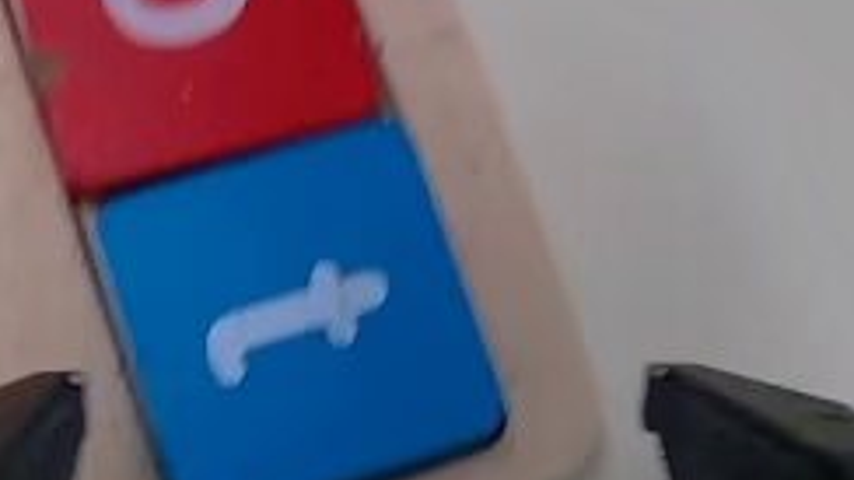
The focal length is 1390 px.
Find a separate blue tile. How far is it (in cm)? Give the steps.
Position in the image: (292, 296)
Edge pixels: (137, 373), (455, 274)
Apparent size = sqrt((455 - 137)^2 + (373 - 274)^2) = 333 px
Real size: about 3.2 cm
Depth = focal length * real size / apparent size = 1390 * 3.2 / 333 = 13.4 cm
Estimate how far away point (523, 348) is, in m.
0.141
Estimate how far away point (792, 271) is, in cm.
14.5
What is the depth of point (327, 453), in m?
0.130
